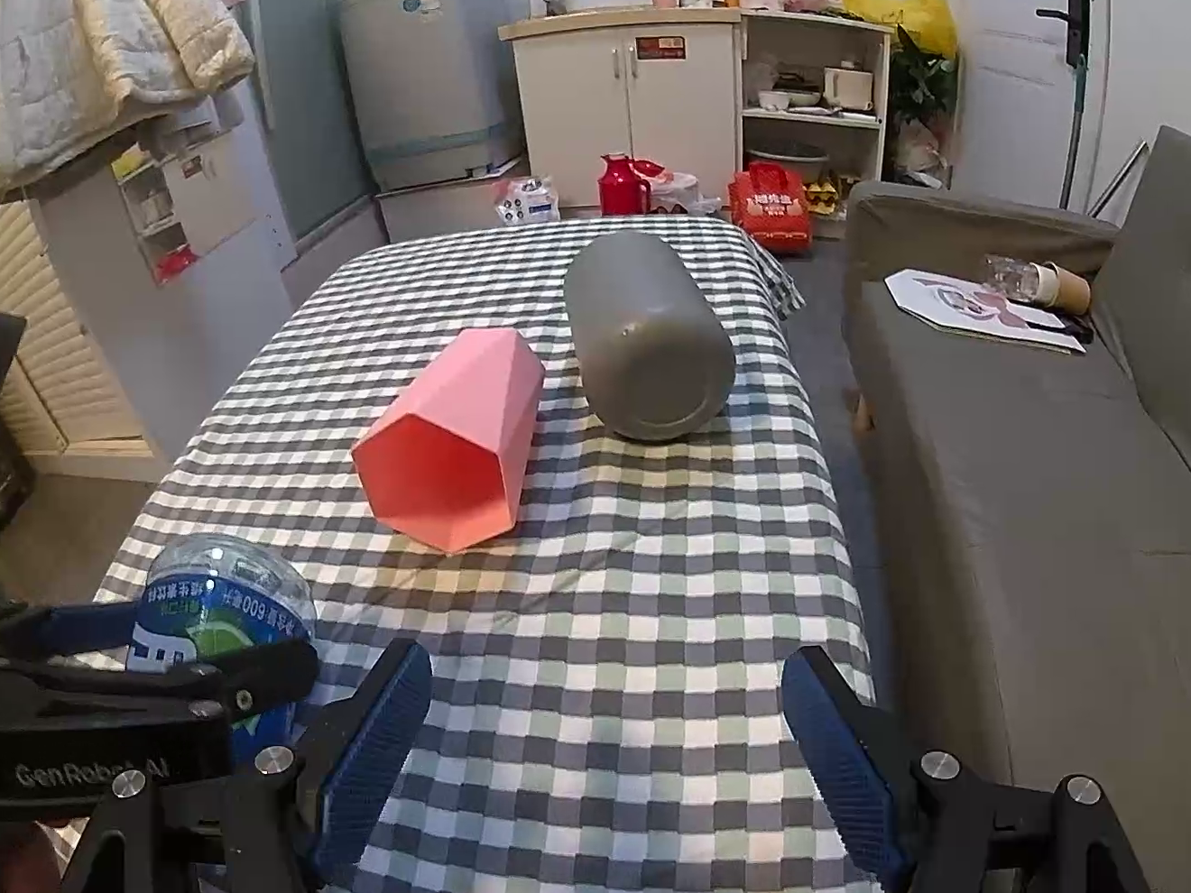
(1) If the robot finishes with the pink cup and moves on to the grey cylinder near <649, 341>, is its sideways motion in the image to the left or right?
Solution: right
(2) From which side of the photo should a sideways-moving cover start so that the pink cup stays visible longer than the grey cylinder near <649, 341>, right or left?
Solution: right
